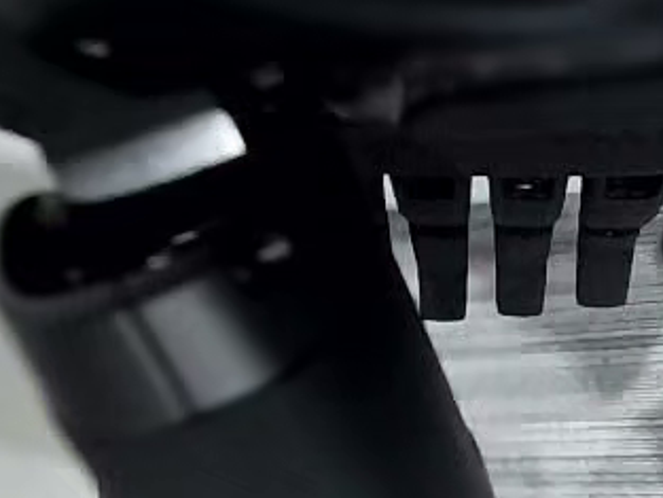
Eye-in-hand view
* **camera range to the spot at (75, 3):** 5.6 centimetres
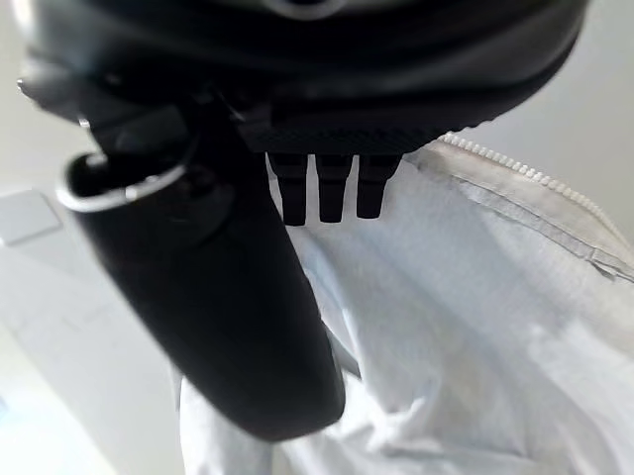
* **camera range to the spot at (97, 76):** 4.4 centimetres
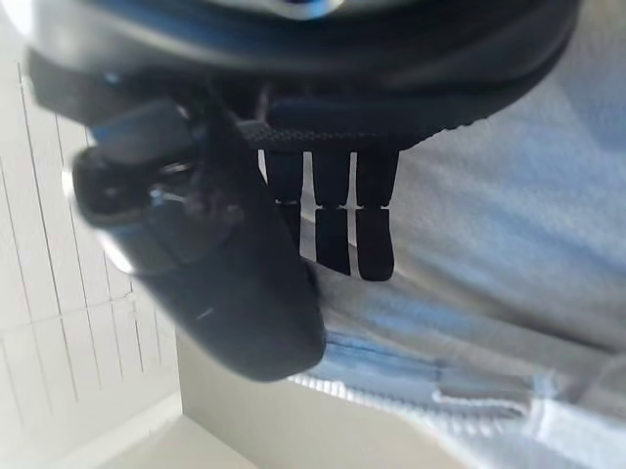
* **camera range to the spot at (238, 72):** 4.8 centimetres
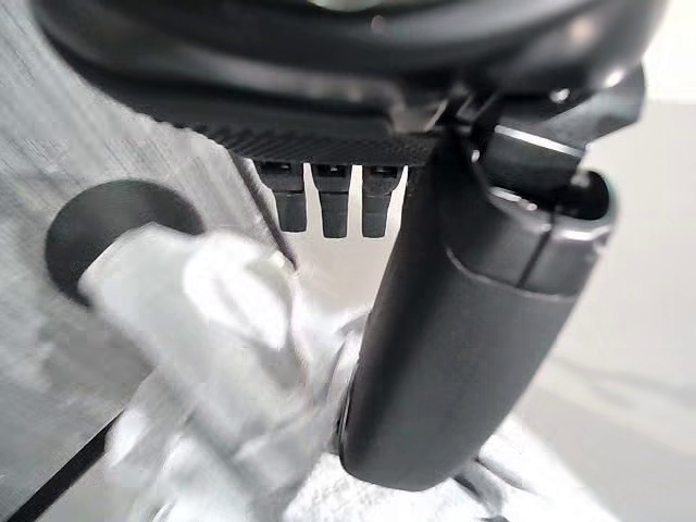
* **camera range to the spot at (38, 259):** 50.7 centimetres
